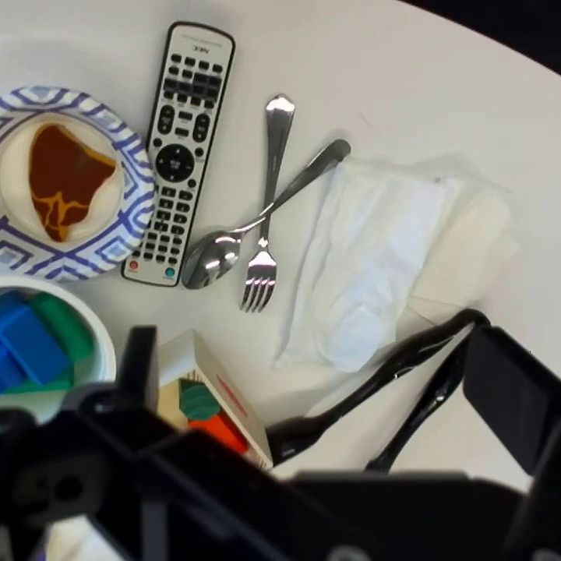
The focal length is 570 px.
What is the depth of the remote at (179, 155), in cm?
44.6
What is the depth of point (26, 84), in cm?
43.5
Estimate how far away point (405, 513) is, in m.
0.085
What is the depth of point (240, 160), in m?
0.467
